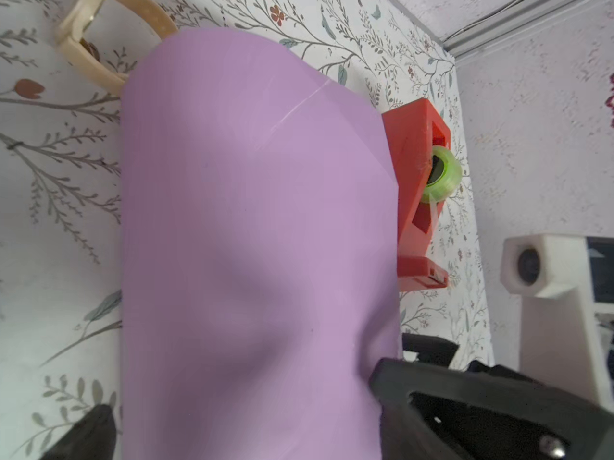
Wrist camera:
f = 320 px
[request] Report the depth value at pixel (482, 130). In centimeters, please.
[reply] 66.3 centimeters
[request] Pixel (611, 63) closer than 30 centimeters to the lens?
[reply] no
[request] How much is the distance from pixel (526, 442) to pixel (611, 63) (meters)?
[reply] 0.629 meters
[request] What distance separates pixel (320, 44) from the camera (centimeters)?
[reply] 30.8 centimeters
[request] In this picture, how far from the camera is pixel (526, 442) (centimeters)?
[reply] 14.2 centimeters
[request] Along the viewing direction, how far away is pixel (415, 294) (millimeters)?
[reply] 401 millimeters
